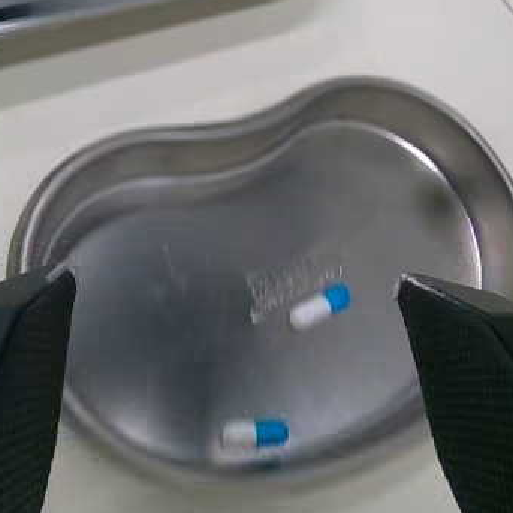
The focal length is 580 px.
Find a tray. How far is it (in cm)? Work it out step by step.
Position in the image: (192, 234)
Endpoints: (236, 121), (326, 475)
Size in pixels = √((326 − 236)² + (475 − 121)²) = 365 px
Physical size ≈ 11.1 cm
Depth = focal length × physical size ÷ size in pixels = 580 × 11.1 ÷ 365 = 17.6 cm
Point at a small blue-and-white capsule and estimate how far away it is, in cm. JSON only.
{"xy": [311, 310], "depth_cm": 18.9}
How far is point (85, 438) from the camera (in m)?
0.151
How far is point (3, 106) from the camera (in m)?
0.189
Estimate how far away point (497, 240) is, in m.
0.205
